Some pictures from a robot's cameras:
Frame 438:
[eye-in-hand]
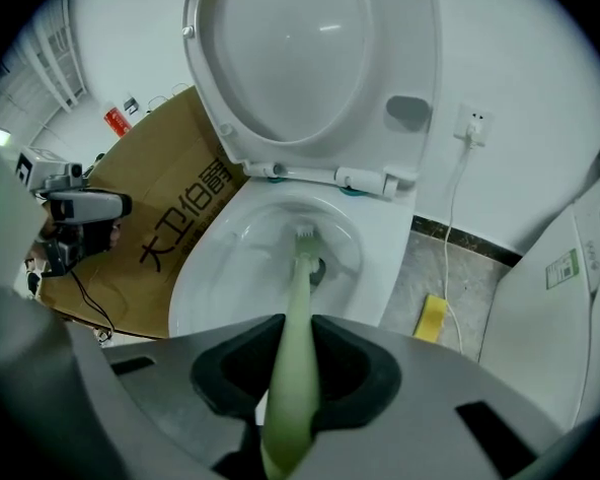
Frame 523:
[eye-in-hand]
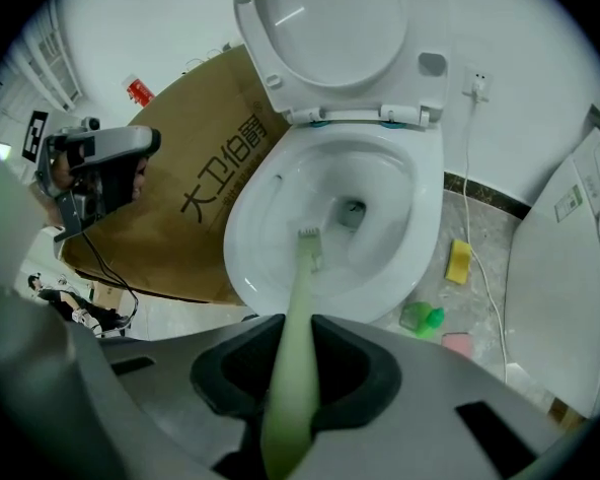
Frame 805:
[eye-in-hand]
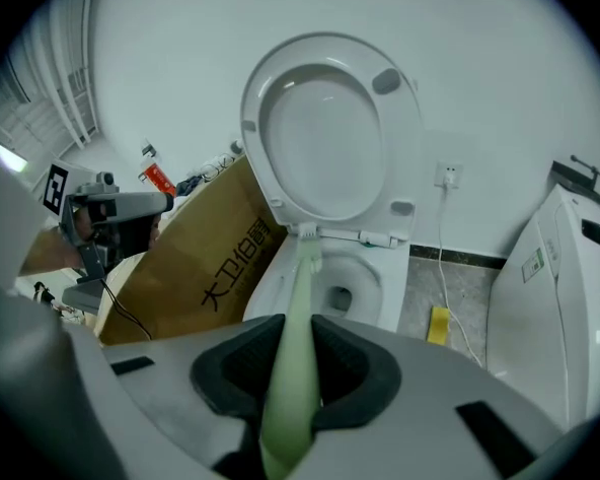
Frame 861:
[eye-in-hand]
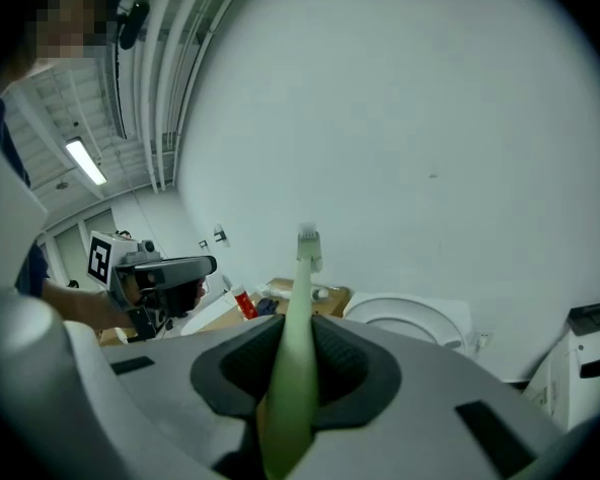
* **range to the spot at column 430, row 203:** 34.5 cm.
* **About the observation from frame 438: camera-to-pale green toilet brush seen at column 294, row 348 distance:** 8.8 cm.
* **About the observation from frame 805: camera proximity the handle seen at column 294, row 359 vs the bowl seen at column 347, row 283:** The handle.
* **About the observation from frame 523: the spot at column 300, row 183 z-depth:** 38.4 cm.
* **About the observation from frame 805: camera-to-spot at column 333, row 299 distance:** 54.9 cm.
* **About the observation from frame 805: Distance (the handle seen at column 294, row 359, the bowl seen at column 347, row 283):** 42.8 cm.
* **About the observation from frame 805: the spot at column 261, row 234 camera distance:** 53.6 cm.
